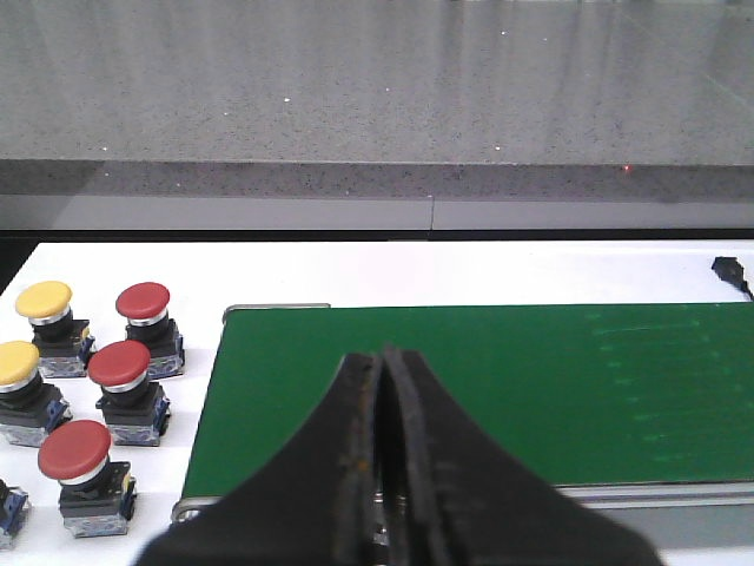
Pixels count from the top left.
Query: Which way, up or down in its own camera frame, should the end effector shift to point directly at the red button at x=77, y=447?
Result: down
Query: What forward distance along the approach axis separates the fingertips from the red button at x=77, y=447 (cm)?
Result: 18.0 centimeters
Query: How far am I from the yellow button at x=45, y=300, measured at the fingertips (cm)?
Result: 39.9 centimeters
